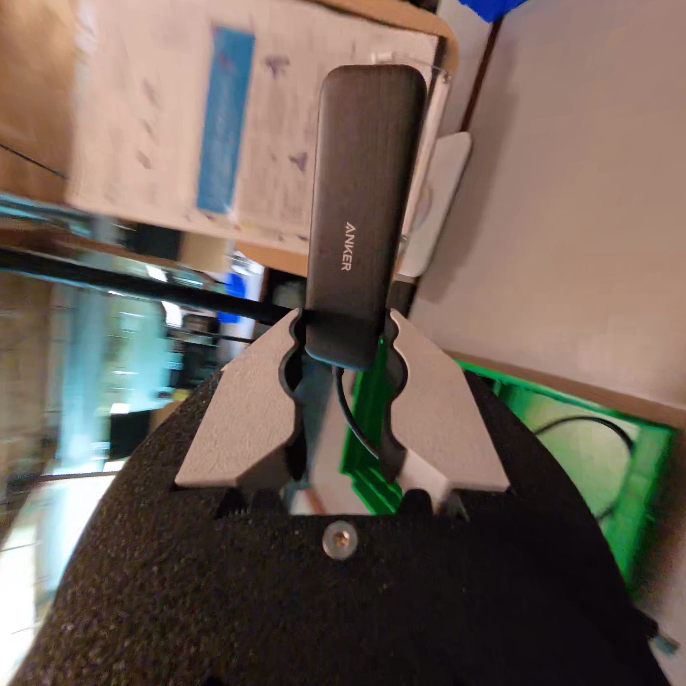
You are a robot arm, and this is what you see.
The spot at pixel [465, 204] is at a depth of 16.6 in.
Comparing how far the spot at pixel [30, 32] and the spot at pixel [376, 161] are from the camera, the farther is the spot at pixel [30, 32].
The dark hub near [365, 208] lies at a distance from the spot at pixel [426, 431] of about 3.4 in.
